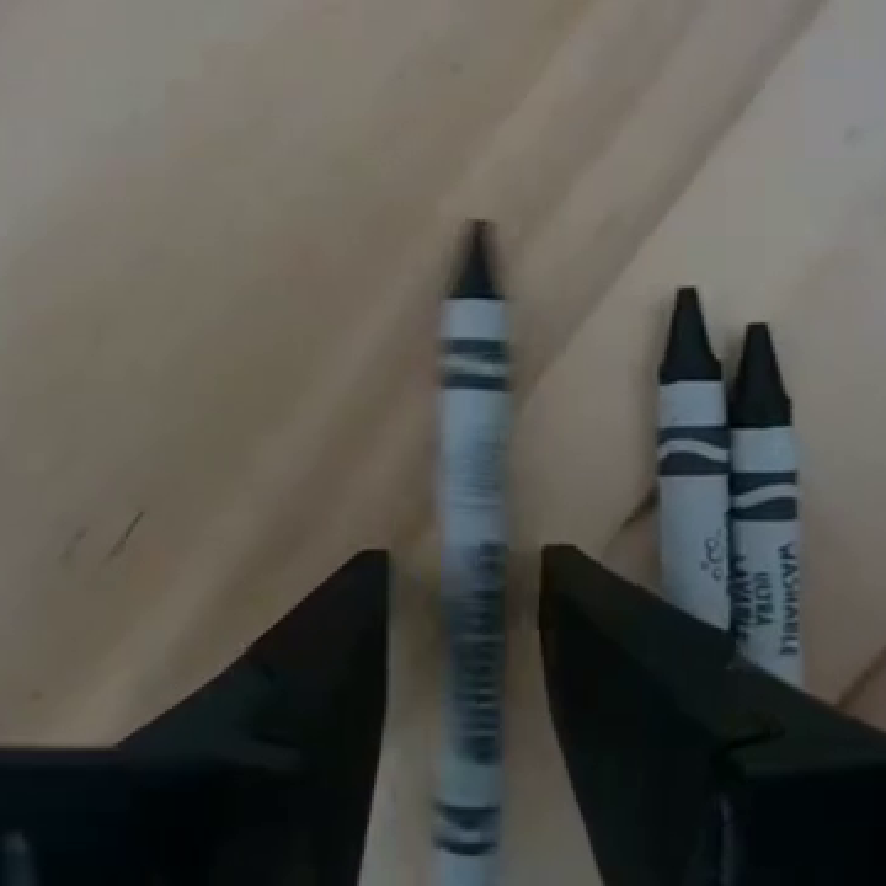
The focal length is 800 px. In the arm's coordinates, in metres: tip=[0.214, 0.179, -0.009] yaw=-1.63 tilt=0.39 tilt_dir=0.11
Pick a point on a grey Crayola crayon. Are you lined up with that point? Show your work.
Grey Crayola crayon: at (476, 360)
Going straight down, the gripper lands at: (480, 589)
Error right in the picture ≈ 0.000 m
Error up in the picture ≈ 0.031 m
Picture right, in the arm's axes = (cos(yaw), sin(yaw)) = (cos(-1.63), sin(-1.63)) = (-0.059, -0.998)
Picture up, in the arm's axes = (-sin(yaw), cos(yaw)) = (0.998, -0.059)
Move = error right × picture right + error up × picture up = 0.000 × (-0.059, -0.998) + 0.031 × (0.998, -0.059) = (0.031, -0.002) m
Target = tip + move = (0.214, 0.179) + (0.031, -0.002) = (0.245, 0.177) m
Length of the move = √(0.031² + (-0.002)²) = 0.031 m
Lined up (within 0.02 m)? 0.031 ≥ 0.02, so no
